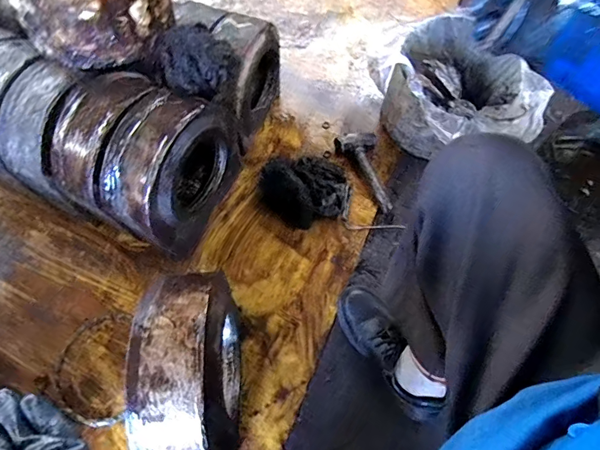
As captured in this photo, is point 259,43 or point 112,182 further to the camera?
point 259,43

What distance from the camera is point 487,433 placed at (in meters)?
0.385

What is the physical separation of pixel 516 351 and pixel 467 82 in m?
0.822

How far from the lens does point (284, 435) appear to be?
0.732 metres

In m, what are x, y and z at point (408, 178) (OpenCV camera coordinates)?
(0.274, -0.117, 1.007)

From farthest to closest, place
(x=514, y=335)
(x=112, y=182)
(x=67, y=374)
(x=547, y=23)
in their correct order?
(x=67, y=374) → (x=112, y=182) → (x=514, y=335) → (x=547, y=23)

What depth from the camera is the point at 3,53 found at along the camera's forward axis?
76.1 cm

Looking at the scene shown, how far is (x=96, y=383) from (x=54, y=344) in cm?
12.9

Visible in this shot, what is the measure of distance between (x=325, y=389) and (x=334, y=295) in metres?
0.183

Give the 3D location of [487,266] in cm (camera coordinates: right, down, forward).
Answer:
(21.0, 4.7, 44.8)

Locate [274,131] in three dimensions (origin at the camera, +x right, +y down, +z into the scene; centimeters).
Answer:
(-6.6, -24.3, 103.9)

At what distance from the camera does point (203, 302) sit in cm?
55.8

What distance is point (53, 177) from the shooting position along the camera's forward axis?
74.2cm

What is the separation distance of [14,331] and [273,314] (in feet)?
1.766

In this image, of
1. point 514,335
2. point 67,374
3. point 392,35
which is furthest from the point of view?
point 392,35

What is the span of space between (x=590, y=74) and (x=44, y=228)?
3.399 feet

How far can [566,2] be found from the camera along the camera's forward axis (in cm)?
35.9

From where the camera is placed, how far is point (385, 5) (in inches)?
50.04

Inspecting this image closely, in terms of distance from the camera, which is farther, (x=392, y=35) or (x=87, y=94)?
(x=392, y=35)

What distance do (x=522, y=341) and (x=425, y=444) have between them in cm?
36.6

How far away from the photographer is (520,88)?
911mm

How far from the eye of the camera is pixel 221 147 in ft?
2.723

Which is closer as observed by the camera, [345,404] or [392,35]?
[345,404]
